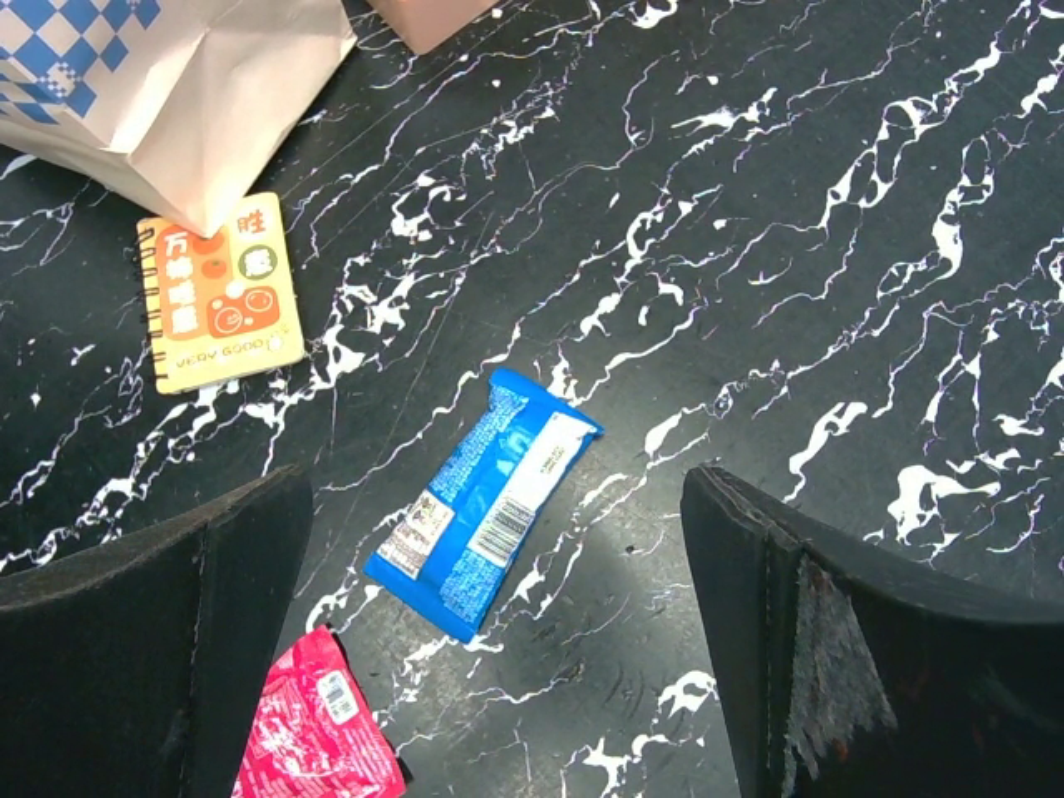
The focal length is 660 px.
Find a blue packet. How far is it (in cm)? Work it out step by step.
Position in the image: (444, 561)
Opposite edges: (414, 607), (555, 397)
Size in the image = √((555 − 414)² + (607 − 397)²) = 253 px
True size ≈ 12.5 cm
Distance from the camera = focal length × true size / size in the image = 660 × 12.5 / 253 = 32.6 cm
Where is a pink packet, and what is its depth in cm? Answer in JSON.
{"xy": [316, 743], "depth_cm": 30.7}
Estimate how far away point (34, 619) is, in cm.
6.4
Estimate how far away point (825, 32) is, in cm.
37.9
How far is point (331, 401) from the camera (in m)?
0.350
